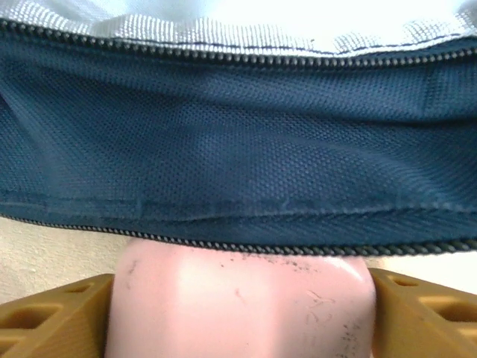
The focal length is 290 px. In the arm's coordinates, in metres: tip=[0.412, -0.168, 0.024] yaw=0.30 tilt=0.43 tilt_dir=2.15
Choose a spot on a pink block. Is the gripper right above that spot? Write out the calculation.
Pink block: at (223, 317)
Spot straight below the gripper: (237, 283)
Error right in the image ≈ 0.000 m
Error up in the image ≈ 0.003 m
Image right, in the arm's axes = (cos(yaw), sin(yaw)) = (cos(0.30), sin(0.30)) = (0.955, 0.296)
Image up, in the arm's axes = (-sin(yaw), cos(yaw)) = (-0.296, 0.955)
Move = error right × image right + error up × image up = 0.000 × (0.955, 0.296) + 0.003 × (-0.296, 0.955) = (-0.001, 0.003) m
Goal = tip + move = (0.412, -0.168) + (-0.001, 0.003) = (0.411, -0.165) m
Distance to move = √((-0.001)² + 0.003²) = 0.003 m
Lined up (within 0.02 m)? 0.003 < 0.02, so yes
